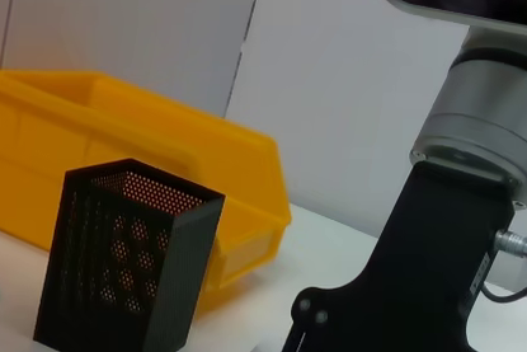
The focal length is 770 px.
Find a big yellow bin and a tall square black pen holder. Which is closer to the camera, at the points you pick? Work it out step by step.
Big yellow bin: pixel (34, 148), depth ~ 58.4 cm
Tall square black pen holder: pixel (127, 268), depth ~ 44.9 cm
Comparison: 44.9 < 58.4
Closer to the camera: tall square black pen holder
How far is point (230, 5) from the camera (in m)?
0.884
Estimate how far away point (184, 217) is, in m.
0.443
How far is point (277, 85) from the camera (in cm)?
95.3
